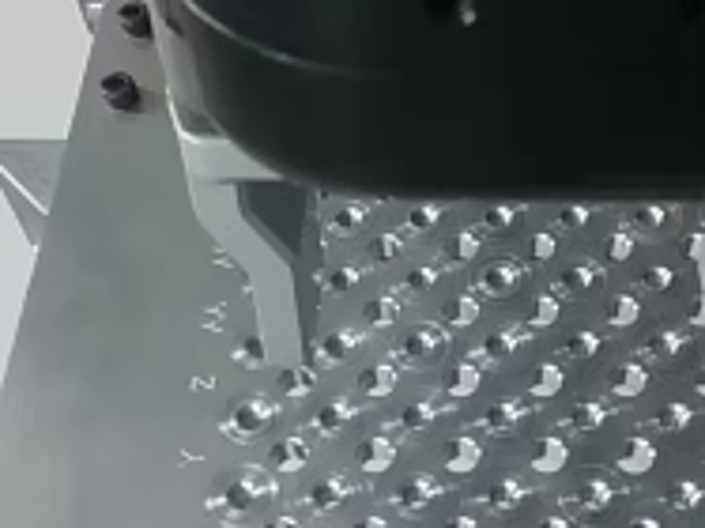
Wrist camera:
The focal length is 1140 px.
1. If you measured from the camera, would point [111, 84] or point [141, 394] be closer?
Point [141, 394]
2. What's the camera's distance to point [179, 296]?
29.8 cm
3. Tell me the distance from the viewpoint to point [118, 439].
27.5 cm
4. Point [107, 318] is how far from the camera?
29.6 cm
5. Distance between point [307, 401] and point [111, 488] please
4.9 cm
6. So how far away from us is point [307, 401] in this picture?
27.6 cm
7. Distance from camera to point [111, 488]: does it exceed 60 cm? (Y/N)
N
